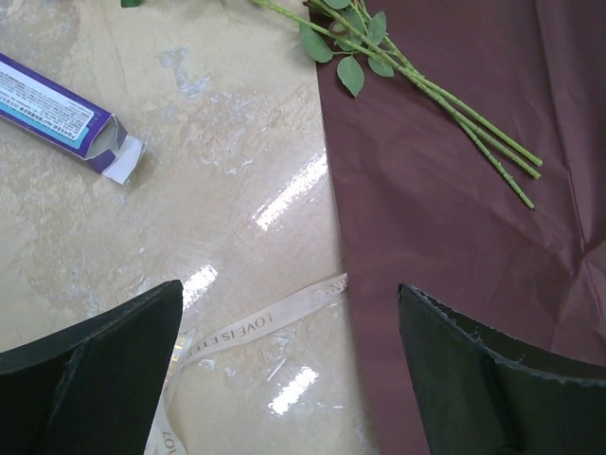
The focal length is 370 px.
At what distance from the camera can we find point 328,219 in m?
0.37

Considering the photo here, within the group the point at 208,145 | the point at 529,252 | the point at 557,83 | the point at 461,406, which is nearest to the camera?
the point at 461,406

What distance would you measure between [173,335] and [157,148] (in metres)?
0.27

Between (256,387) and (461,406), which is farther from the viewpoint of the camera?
(256,387)

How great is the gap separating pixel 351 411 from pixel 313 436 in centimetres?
4.2

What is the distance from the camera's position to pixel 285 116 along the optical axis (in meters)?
0.38

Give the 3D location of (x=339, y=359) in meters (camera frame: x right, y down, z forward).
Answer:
(0.029, 0.125, 0.358)

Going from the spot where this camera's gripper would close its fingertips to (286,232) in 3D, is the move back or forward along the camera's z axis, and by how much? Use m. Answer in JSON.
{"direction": "forward", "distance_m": 0.218}

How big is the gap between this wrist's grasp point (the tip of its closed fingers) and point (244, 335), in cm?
22.1

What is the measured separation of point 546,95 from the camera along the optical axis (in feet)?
1.37

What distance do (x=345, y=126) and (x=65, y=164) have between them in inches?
10.86

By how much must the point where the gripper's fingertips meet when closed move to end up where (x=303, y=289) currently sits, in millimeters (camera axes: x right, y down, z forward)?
(3, 33, 211)

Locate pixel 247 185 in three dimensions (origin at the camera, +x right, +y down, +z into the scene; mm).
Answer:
(-61, -45, 367)

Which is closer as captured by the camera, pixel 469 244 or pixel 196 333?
pixel 196 333

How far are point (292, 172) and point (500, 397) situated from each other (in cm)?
32.1

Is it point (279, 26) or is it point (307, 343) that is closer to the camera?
point (307, 343)

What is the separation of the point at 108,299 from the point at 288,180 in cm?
20.3

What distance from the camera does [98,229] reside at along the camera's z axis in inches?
13.60

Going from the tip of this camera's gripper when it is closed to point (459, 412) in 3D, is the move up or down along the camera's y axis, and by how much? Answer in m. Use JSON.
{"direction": "down", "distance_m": 0.020}

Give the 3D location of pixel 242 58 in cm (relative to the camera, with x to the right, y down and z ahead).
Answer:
(-6.9, -17.9, 38.2)

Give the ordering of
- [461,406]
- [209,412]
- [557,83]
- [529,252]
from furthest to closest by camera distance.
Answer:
1. [557,83]
2. [529,252]
3. [209,412]
4. [461,406]

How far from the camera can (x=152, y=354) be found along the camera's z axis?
11.8 cm

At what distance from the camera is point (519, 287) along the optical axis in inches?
15.26

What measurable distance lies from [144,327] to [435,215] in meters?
0.33

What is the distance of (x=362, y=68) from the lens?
393 millimetres

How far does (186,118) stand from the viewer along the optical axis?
14.47 inches

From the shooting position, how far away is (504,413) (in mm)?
70
